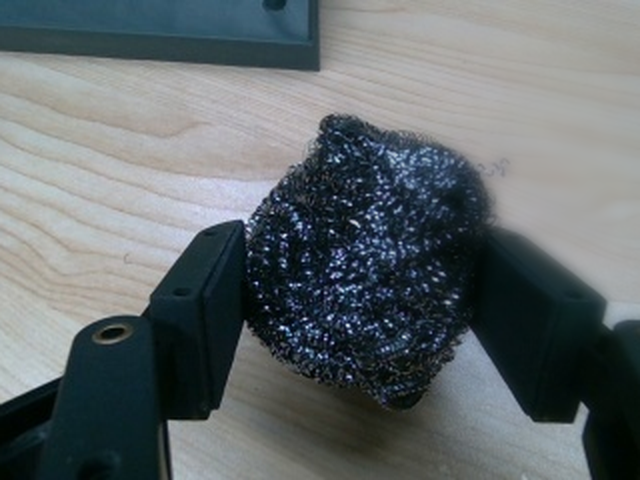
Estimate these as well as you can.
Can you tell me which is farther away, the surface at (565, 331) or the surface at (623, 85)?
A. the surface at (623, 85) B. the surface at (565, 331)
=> A
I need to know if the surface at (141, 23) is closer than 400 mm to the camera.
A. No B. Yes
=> B
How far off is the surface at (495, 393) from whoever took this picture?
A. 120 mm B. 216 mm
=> A
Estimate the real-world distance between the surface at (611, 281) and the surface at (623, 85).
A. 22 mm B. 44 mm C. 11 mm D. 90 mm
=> D
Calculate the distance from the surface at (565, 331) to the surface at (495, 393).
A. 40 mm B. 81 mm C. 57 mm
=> C
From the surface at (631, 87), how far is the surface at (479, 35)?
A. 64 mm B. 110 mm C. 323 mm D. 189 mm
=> A
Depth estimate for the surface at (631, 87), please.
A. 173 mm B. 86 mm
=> A
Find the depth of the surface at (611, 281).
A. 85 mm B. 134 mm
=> B
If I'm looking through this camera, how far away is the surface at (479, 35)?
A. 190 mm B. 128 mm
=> A
